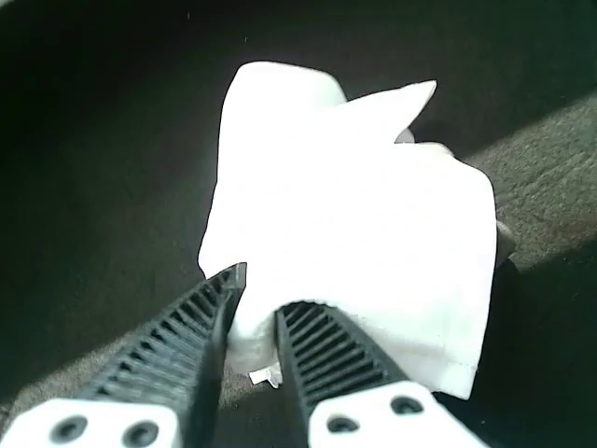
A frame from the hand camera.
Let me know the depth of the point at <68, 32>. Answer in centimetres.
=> It's roughly 33.4 cm from the lens.
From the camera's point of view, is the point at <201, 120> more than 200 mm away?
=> Yes.
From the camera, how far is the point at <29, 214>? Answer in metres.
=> Around 0.330 m.
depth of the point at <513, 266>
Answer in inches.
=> Close to 10.4 in.
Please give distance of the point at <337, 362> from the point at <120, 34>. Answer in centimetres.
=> About 32.5 cm, straight-line.
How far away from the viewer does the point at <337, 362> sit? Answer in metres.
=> The camera is 0.093 m from the point at <337, 362>.
